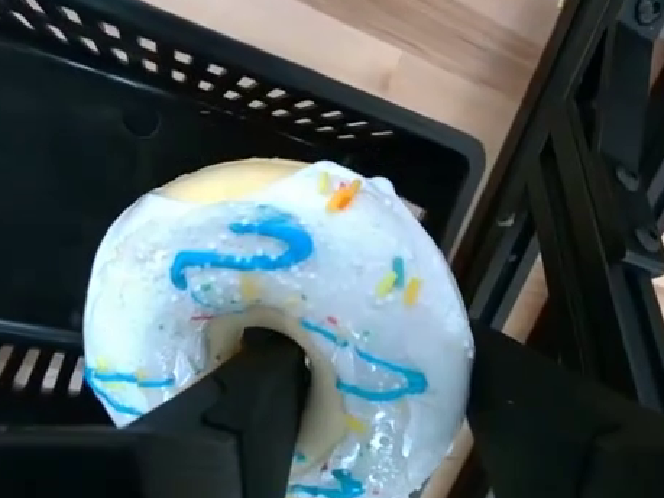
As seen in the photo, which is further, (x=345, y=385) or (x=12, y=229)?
(x=12, y=229)

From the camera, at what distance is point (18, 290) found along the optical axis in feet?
0.467

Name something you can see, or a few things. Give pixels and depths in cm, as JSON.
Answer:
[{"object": "black slotted basket", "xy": [6, 152], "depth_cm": 12.9}, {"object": "white-frosted doughnut", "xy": [279, 326], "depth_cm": 8.5}]

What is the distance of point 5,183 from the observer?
0.132m

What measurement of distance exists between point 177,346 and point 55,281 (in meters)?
0.082

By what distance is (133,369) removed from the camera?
0.284ft

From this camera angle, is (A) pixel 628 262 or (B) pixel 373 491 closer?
(B) pixel 373 491

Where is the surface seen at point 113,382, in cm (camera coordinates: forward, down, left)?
(8.8, 2.5, 4.1)

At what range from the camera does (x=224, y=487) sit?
0.056 metres

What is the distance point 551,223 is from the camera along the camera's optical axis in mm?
143

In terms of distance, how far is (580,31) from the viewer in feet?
0.523

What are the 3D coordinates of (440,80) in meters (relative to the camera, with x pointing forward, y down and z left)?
(0.160, -0.058, -0.037)

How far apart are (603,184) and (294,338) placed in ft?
0.342

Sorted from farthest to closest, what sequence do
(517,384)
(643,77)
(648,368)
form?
(643,77), (648,368), (517,384)

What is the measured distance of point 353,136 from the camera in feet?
0.414

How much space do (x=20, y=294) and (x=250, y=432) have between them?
11.5 centimetres

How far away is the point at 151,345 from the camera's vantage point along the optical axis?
85mm

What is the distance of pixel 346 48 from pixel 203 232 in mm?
95
